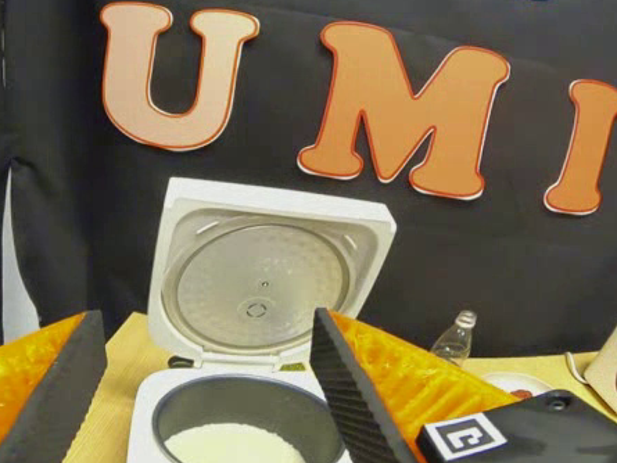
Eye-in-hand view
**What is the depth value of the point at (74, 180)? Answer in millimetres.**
about 898 mm

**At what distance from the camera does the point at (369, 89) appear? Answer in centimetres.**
about 74.7 cm

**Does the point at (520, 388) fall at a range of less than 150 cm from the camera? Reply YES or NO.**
YES

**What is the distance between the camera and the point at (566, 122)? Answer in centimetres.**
about 77.8 cm

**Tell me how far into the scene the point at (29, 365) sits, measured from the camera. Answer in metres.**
about 0.104 m

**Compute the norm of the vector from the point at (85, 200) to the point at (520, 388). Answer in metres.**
about 1.059 m

